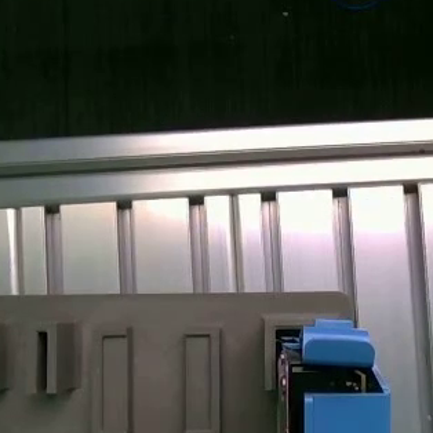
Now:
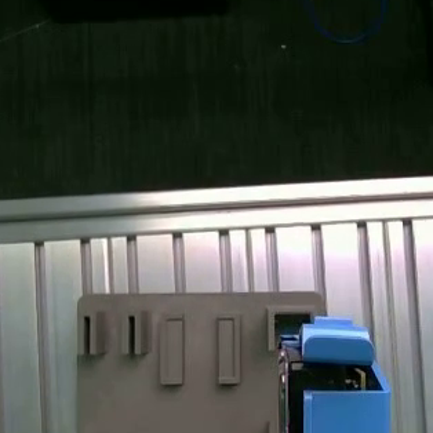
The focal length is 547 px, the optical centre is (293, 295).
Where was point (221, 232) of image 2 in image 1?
[192, 199]
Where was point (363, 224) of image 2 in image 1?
[412, 188]
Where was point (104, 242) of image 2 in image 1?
[9, 214]
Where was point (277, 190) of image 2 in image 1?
[280, 136]
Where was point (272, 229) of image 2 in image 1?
[272, 195]
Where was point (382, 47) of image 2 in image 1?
[399, 15]
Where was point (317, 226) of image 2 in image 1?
[342, 192]
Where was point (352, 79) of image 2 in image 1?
[365, 51]
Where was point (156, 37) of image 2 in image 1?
[140, 3]
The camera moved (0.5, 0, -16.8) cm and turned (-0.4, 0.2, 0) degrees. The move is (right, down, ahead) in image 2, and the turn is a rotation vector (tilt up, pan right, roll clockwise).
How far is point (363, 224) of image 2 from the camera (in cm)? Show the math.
Same point in image 1: (412, 188)
Lens distortion: small
Without the rotation = (412, 188) rotated by (0.4, -0.2, 0) degrees = (410, 184)
Shift in x = 410 - 363 = 47 px
Pixels from centre = 410 - 293 = 117 px
Depth = (focal length × move right - pixels from centre × move ahead) / shift = (547 × 0.5 - 117 × (-16.8)) / 47 = (273.5 - (-1965.6)) / 47 = 2239.1 / 47 = 47.6 cm
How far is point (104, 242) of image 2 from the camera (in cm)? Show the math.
Same point in image 1: (9, 214)
Lens distortion: small
Without the rotation = (9, 214) rotated by (0.4, -0.2, 0) degrees = (6, 210)
Shift in x = 6 - 104 = -98 px
Pixels from centre = 6 - 293 = -287 px
Depth = (focal length × move right - pixels from centre × move ahead) / shift = (547 × 0.5 - (-287) × (-16.8)) / (-98) = (273.5 - 4821.6) / (-98) = -4548.1 / (-98) = 46.4 cm
